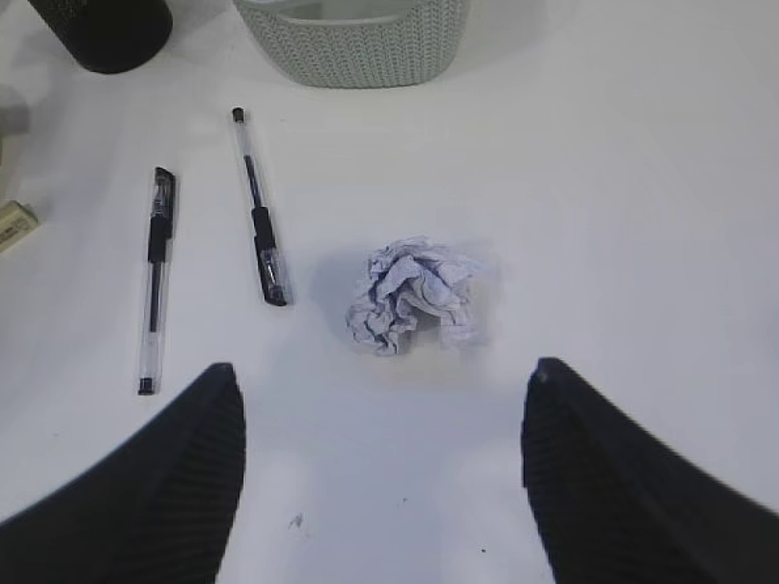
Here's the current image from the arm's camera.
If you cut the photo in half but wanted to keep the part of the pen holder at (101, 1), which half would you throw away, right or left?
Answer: right
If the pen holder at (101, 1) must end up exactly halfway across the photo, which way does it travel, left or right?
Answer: right
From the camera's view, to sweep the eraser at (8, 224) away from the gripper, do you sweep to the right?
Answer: no
